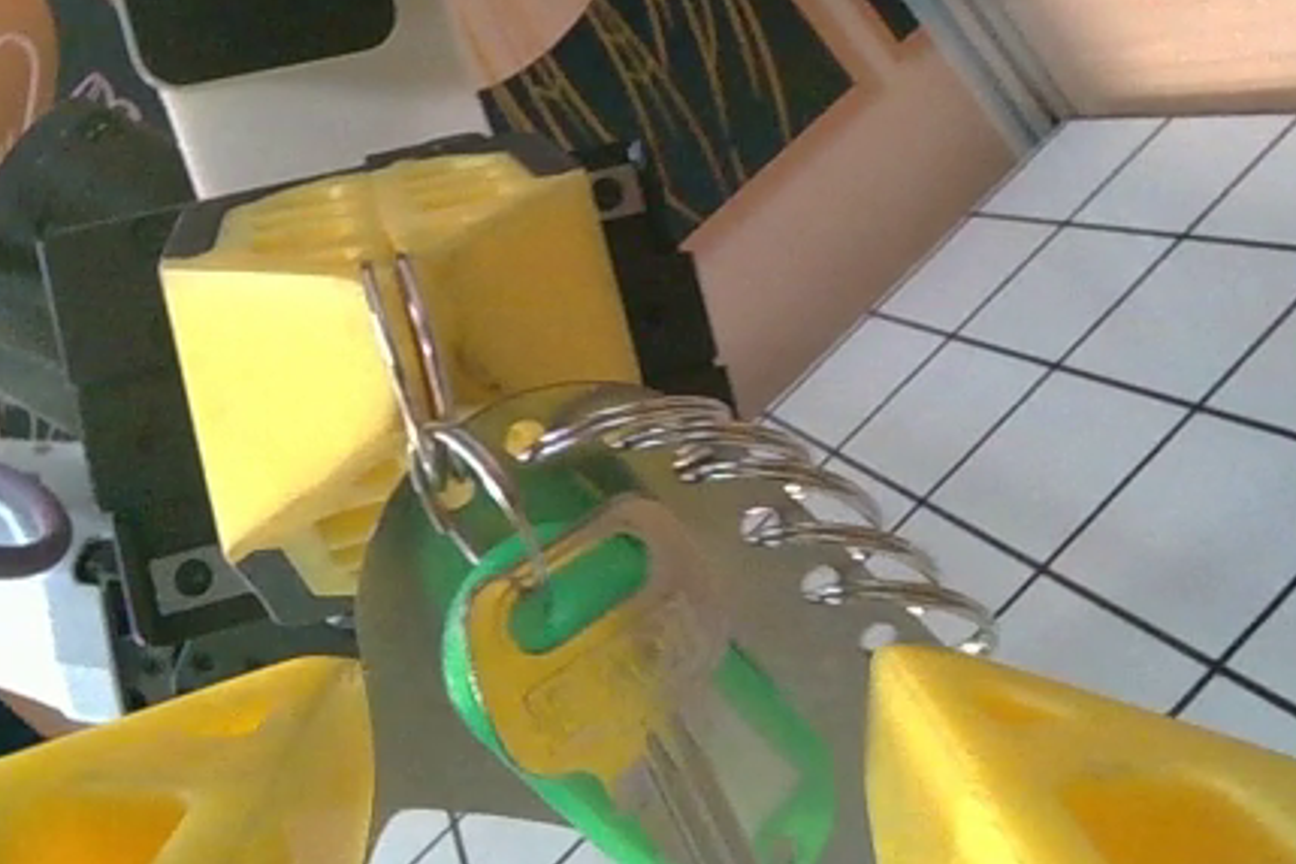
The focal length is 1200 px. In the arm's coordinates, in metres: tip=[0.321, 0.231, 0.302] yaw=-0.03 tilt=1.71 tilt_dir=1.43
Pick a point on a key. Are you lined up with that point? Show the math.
Key: pixel (599, 663)
Spot straight below the gripper: below the picture
Offset right in the picture ~ -0.003 m
Offset up in the picture ~ 0.013 m
Picture right, in the arm's axes = (cos(yaw), sin(yaw)) = (cos(-0.03), sin(-0.03)) = (1.000, -0.030)
Picture up, in the arm's axes = (-sin(yaw), cos(yaw)) = (0.030, 1.000)
Move = offset right * picture right + offset up * picture up = -0.003 * (1.000, -0.030) + 0.013 * (0.030, 1.000) = (-0.003, 0.013) m
Goal = tip + move = (0.321, 0.231) + (-0.003, 0.013) = (0.318, 0.244) m
Distance to move = sqrt((-0.003)**2 + 0.013**2) = 0.013 m
Lined up (within 0.02 m)? 0.013 < 0.02, so yes
